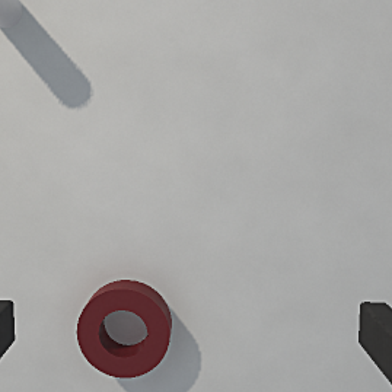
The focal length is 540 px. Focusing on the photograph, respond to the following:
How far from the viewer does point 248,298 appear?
0.361 m

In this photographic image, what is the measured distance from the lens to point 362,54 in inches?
13.19

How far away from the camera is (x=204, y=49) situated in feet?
1.105

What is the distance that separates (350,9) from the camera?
1.087 feet

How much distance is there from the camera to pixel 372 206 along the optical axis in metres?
0.349
